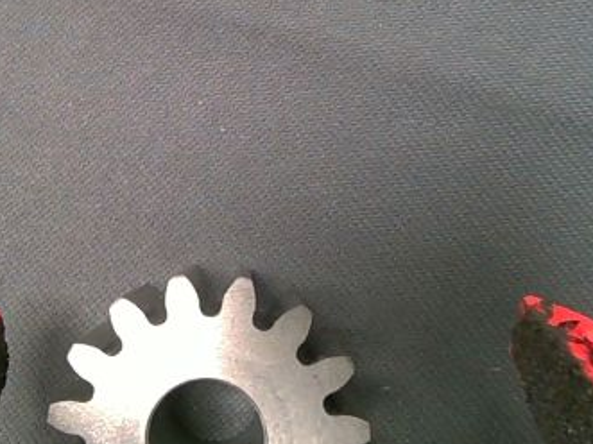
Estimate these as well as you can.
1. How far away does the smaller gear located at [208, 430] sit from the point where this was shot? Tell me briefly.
The smaller gear located at [208, 430] sits about 11.8 centimetres away.
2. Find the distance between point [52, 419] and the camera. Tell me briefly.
It's roughly 9.5 centimetres from the lens.
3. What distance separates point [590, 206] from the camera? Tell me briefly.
Roughly 12.6 centimetres.
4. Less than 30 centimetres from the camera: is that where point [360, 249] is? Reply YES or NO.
YES.
